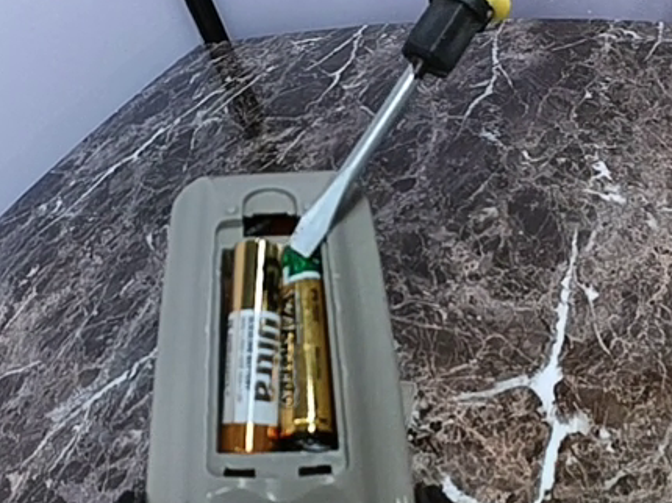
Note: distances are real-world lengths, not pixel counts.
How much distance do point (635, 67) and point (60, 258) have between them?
1.729 ft

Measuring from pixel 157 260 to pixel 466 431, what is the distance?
0.261 meters

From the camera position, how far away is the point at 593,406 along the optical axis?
0.707 ft

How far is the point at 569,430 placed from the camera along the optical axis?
0.212m

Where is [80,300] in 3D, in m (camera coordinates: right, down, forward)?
(-0.195, 0.039, 0.377)

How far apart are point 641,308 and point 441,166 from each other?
0.175m

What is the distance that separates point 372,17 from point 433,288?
20.28 inches

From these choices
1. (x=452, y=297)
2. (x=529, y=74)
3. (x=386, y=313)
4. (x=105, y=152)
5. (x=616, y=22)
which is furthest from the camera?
(x=105, y=152)

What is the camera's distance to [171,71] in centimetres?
71.2

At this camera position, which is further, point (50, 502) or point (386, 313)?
point (50, 502)

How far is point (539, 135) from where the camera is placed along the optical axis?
1.192 ft

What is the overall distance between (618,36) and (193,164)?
0.423 metres

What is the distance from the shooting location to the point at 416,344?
0.270 m

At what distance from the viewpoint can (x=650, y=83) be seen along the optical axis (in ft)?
1.208

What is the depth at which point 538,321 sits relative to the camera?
25.7cm

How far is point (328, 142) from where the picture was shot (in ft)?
1.430

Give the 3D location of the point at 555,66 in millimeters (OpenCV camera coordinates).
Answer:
(195, -158, 424)

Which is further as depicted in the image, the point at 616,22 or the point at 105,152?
the point at 105,152

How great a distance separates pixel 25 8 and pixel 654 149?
69.0 centimetres

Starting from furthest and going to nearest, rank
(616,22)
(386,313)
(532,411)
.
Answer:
(616,22)
(532,411)
(386,313)

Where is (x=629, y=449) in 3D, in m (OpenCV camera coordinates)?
(0.126, 0.084, 0.196)

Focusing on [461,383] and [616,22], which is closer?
[461,383]

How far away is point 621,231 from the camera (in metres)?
0.279
